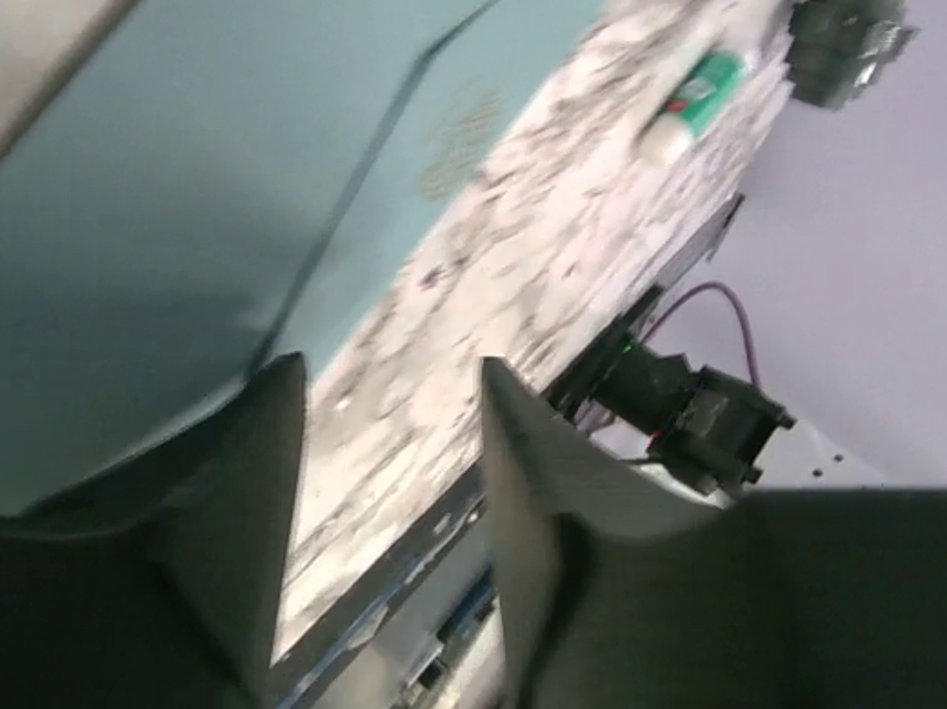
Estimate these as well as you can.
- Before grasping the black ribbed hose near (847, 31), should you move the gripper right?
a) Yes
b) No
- a
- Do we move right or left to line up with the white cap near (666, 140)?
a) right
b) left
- a
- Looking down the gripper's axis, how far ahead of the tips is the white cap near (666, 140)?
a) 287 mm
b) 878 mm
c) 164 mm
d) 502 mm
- c
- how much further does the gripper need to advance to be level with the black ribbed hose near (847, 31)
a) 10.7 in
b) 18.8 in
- a
